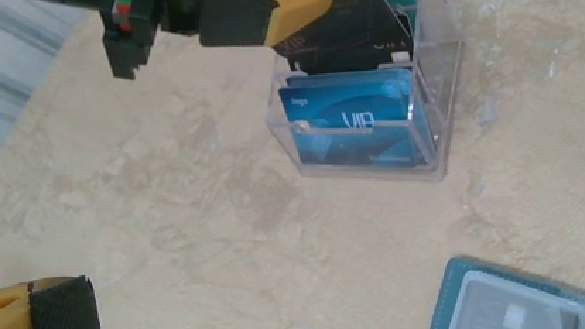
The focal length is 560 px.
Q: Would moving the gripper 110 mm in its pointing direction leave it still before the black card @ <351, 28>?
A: Yes.
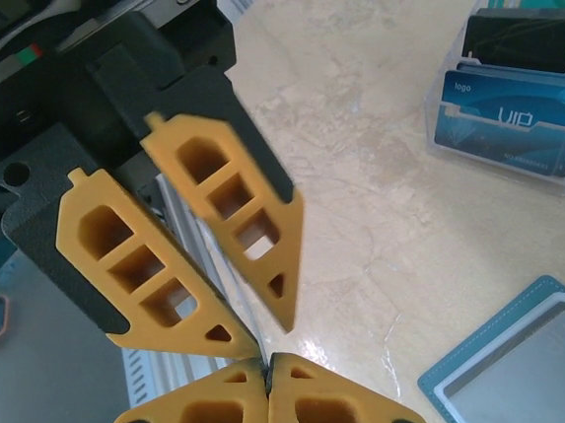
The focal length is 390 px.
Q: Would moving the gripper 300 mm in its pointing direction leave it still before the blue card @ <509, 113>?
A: No.
